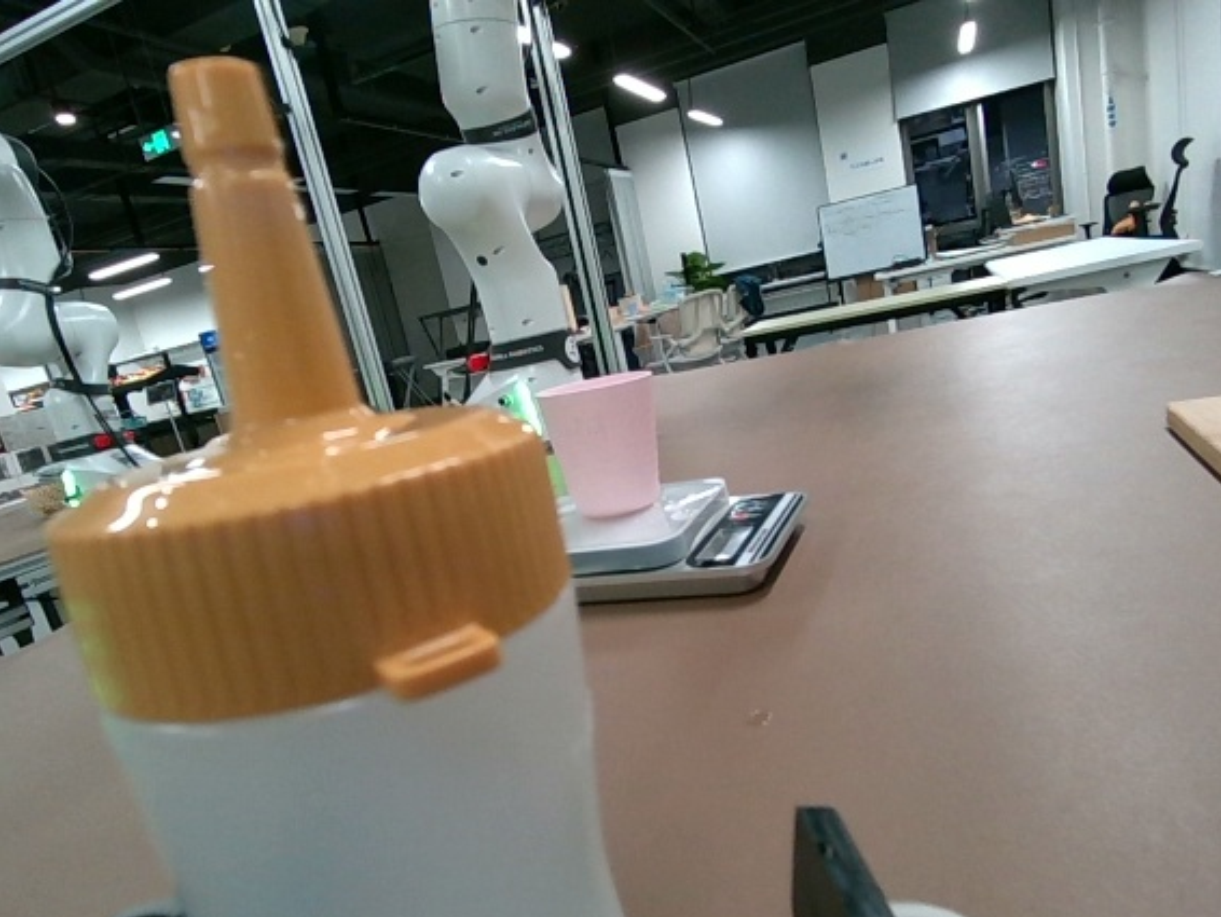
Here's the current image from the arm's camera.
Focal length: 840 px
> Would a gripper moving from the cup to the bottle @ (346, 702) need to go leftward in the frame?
yes
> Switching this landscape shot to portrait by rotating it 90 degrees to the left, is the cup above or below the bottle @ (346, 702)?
above
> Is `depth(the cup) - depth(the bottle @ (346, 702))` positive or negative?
positive
